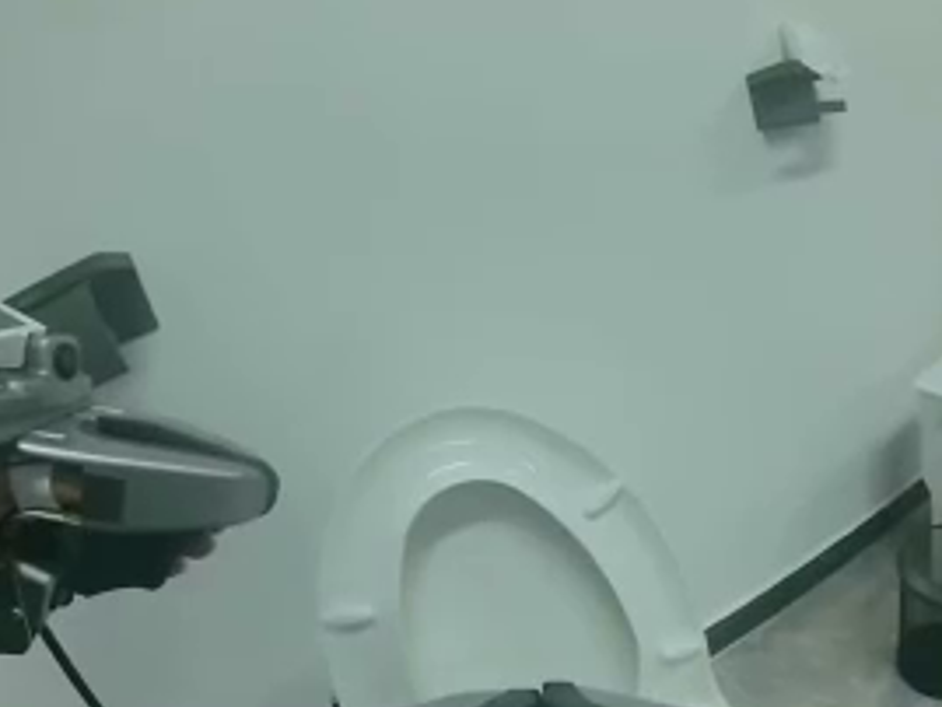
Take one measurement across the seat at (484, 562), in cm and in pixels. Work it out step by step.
Physical size ≈ 35.0 cm
Edge pixels: (319, 564), (673, 561)
Size in the image = √((673 - 319)² + (564 - 561)²) = 354 px
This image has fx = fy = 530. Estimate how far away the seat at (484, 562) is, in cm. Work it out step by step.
Depth = focal length × physical size / size in the image = 530 × 35.0 / 354 = 52.4 cm
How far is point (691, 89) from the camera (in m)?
0.73
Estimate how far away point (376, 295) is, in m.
0.66
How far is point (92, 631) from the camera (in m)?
0.61
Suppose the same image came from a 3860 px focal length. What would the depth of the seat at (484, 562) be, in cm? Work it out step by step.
Depth = focal length × physical size / size in the image = 3860 × 35.0 / 354 = 381.6 cm
